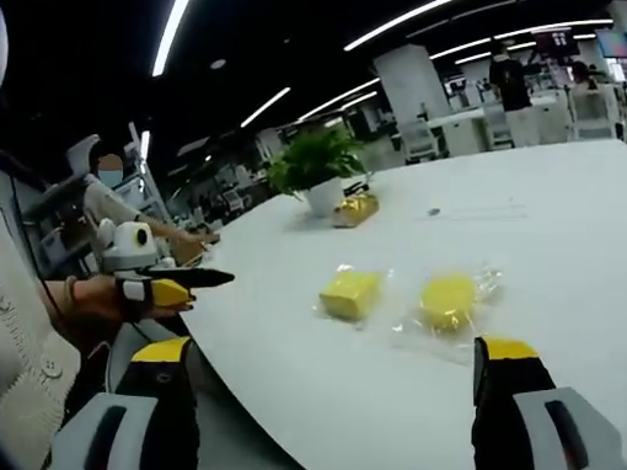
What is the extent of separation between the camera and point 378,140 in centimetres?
518.9

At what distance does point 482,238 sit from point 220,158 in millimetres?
6116

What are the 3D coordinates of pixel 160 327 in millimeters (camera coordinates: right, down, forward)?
(-326, 196, 455)

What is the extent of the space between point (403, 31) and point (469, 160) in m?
4.981

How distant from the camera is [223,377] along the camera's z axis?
1.250 feet

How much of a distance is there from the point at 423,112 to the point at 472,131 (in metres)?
2.693

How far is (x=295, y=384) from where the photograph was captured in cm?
31.6

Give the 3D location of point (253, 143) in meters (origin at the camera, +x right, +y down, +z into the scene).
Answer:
(-1.430, -2.142, 5.749)

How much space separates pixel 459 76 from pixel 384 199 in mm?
5703

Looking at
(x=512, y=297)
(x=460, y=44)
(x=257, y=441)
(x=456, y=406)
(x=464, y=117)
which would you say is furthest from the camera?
(x=460, y=44)

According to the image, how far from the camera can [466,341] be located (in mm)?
255

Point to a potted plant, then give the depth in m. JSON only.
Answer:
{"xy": [314, 164], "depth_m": 0.881}

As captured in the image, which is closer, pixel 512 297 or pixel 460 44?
pixel 512 297

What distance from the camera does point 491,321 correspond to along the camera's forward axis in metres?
0.257

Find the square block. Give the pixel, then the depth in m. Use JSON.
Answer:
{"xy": [350, 293], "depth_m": 0.393}

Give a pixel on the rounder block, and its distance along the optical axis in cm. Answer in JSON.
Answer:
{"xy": [448, 300], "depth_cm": 28.7}

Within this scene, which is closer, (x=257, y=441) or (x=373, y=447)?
(x=373, y=447)

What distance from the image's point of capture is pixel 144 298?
0.240 metres

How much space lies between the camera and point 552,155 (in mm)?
573

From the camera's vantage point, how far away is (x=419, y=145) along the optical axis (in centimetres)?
320.4
